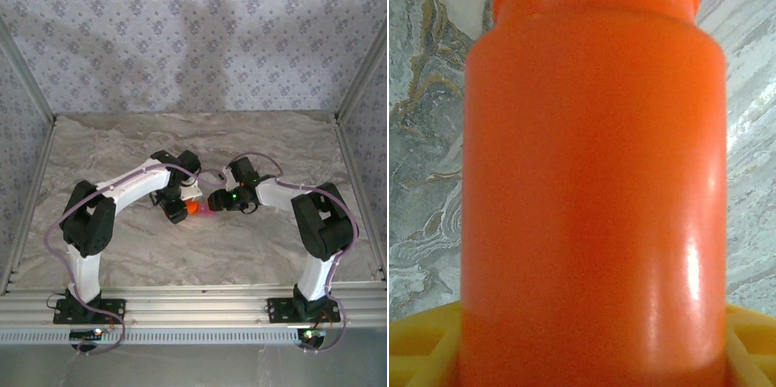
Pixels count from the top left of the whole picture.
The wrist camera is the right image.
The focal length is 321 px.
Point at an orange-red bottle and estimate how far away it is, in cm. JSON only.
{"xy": [594, 183], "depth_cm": 5.7}
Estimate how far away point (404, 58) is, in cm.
11.4
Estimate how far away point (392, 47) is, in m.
0.113
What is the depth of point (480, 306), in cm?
6.3
